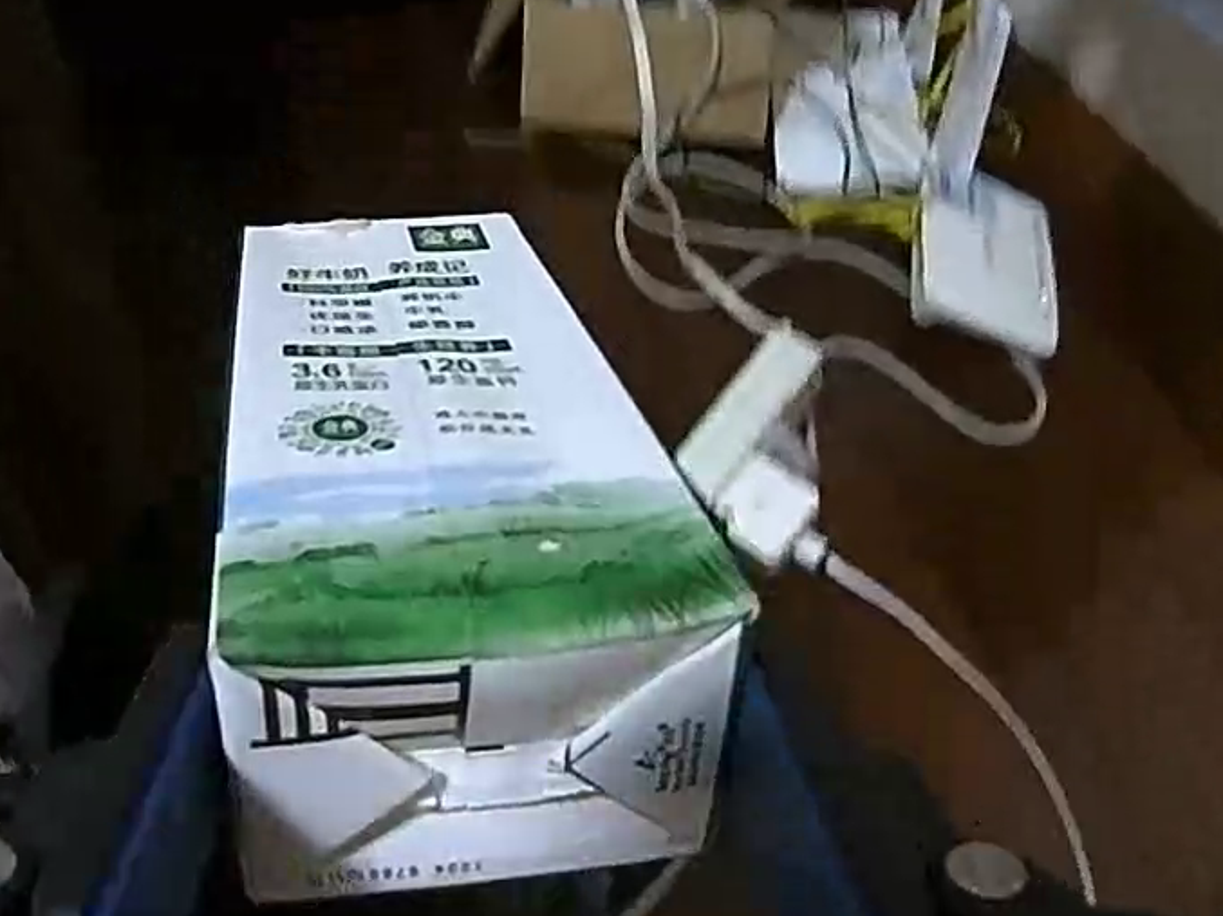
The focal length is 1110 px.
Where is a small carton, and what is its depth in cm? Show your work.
Location: (476, 604)
Edges: (214, 568), (717, 536)
Span in the image = √((717 - 214)² + (568 - 536)²) = 504 px
True span ≈ 5.2 cm
Depth = focal length × true span / span in the image = 1110 × 5.2 / 504 = 11.5 cm
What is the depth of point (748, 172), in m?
0.829
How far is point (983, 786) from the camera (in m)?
0.516
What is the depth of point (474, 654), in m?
0.099
